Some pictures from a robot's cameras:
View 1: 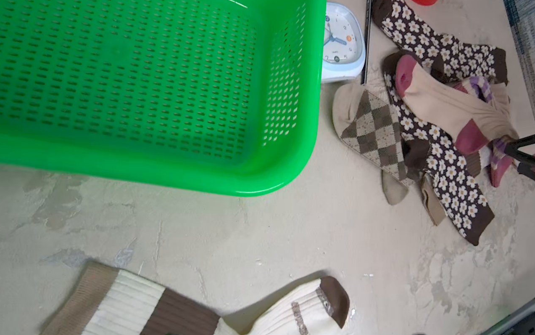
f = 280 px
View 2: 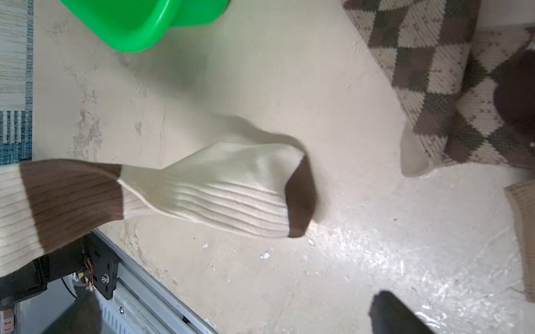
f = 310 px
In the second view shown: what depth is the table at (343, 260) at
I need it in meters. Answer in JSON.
{"value_m": 0.265}

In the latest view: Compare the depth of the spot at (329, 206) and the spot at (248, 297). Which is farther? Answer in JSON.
{"value": "spot at (248, 297)"}

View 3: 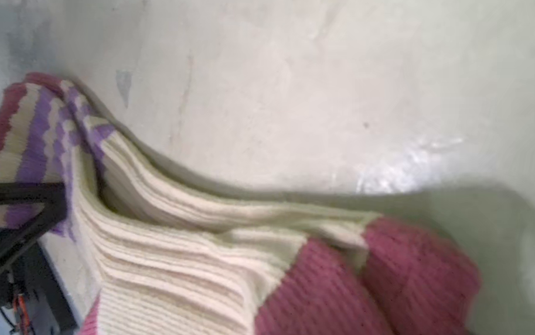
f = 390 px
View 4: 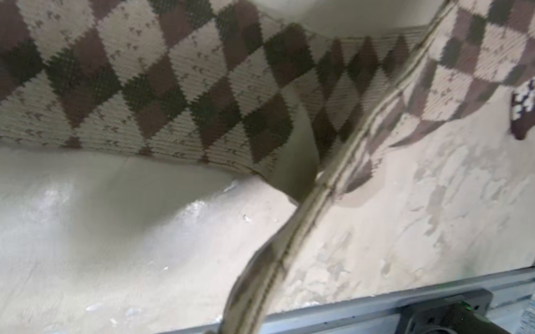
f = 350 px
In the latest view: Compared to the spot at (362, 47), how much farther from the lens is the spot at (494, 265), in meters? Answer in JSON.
{"value_m": 0.273}

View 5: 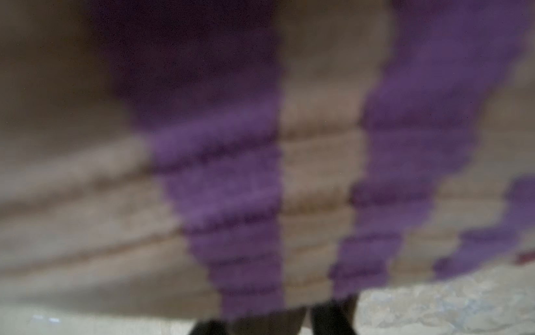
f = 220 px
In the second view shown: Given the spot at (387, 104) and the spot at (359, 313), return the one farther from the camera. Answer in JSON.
{"value": "spot at (359, 313)"}

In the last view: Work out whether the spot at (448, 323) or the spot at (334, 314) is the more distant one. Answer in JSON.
{"value": "spot at (448, 323)"}

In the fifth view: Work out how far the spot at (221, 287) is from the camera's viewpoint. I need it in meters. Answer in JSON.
{"value_m": 0.078}

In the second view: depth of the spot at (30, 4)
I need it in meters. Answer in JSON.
{"value_m": 0.587}

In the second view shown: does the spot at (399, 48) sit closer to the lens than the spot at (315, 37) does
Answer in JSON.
{"value": true}

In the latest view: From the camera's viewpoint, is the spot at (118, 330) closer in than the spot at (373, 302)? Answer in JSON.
{"value": false}

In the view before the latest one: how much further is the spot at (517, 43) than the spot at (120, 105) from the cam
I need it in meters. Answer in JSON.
{"value_m": 0.056}

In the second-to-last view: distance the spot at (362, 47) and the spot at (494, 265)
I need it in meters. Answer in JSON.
{"value_m": 0.400}

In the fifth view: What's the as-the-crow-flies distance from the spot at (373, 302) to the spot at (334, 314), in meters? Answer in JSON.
{"value_m": 0.040}

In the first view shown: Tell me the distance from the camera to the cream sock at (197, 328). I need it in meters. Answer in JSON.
{"value_m": 0.282}

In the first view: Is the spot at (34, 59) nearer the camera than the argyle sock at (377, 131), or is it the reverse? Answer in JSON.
{"value": "spot at (34, 59)"}

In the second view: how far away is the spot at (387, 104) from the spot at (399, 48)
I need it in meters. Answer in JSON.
{"value_m": 0.041}

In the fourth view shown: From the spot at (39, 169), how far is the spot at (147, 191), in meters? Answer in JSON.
{"value_m": 0.046}

